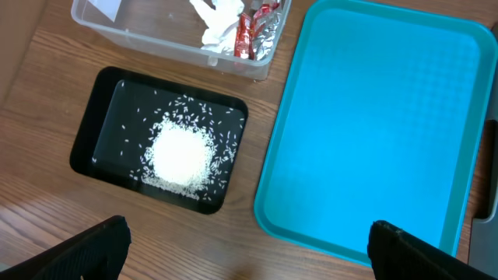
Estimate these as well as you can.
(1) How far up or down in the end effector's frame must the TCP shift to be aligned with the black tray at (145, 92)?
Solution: 4.9 cm down.
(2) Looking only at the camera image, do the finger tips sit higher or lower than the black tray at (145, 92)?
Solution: Lower.
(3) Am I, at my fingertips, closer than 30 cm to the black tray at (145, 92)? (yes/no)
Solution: No.
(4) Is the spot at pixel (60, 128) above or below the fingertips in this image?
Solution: Above.
